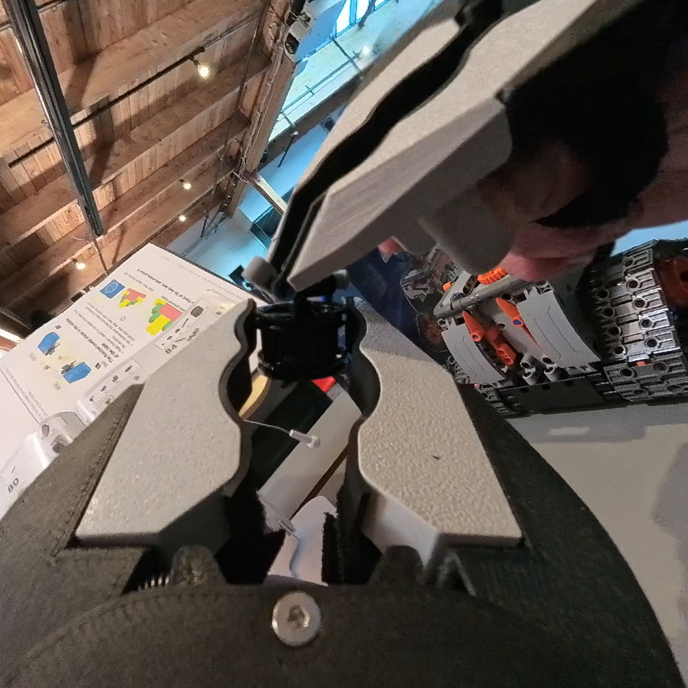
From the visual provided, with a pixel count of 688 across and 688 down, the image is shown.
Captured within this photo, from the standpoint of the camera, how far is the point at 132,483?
0.066m

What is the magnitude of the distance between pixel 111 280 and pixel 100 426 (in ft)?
1.573

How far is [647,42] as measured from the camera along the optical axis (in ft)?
0.305

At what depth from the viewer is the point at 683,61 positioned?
11.3 cm

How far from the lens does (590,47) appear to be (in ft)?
0.296

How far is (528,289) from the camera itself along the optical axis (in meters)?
0.258

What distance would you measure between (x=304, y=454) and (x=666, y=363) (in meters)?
0.463

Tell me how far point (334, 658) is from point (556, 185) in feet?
0.390

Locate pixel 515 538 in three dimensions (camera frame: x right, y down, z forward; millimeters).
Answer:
(26, 30, 65)

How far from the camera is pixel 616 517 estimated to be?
0.747ft

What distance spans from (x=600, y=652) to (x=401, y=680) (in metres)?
0.027

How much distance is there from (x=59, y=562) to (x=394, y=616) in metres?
0.048

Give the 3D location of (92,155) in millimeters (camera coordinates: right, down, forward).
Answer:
(-2782, -2068, 4044)

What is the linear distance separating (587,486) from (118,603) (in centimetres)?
27.1

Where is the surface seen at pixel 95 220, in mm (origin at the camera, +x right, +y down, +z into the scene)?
(-2918, -1429, 4295)

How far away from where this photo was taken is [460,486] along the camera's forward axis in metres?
0.072

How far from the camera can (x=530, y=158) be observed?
0.109 meters

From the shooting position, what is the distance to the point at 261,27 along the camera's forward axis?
465.2 cm
